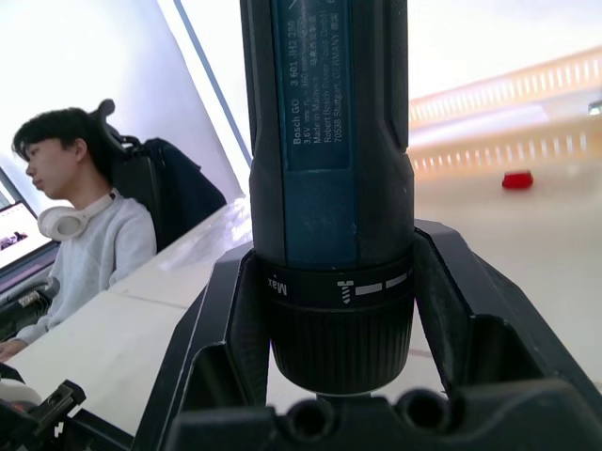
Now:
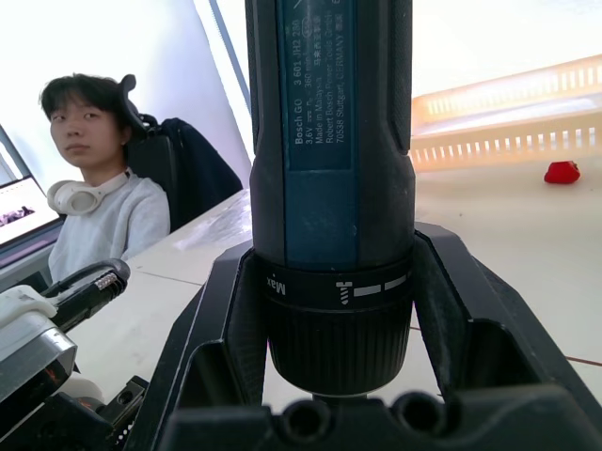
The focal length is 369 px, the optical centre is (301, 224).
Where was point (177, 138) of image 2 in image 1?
[158, 158]
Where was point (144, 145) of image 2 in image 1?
[127, 166]
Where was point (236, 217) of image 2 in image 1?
[219, 235]
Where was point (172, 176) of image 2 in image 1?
[155, 196]
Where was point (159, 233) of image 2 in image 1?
[145, 254]
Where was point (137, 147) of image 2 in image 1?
[121, 169]
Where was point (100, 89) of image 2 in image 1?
[80, 116]
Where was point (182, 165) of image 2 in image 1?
[165, 185]
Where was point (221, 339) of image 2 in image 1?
on the gripper
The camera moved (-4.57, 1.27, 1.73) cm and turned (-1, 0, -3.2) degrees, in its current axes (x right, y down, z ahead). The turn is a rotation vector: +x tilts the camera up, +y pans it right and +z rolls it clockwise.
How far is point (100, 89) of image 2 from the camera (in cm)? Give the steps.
Match in image 1: (80, 116)
Lens distortion: small
Corrected for the turn = (80, 116) rotated by (1, 0, 3.2) degrees = (85, 97)
Disparity in x = 85 - 100 = -15 px
Pixels from centre = 85 - 301 = -216 px
Depth = (focal length * move right - pixels from centre * move ahead) / disparity = (369 * (-4.57) - (-216) * 1.73) / (-15) = (-1686.33 - (-373.68)) / (-15) = -1312.65 / (-15) = 87.5 cm
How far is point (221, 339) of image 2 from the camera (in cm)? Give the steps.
Match in image 1: it moves with the camera, so can't triangulate
Estimated depth ≈ 6.1 cm
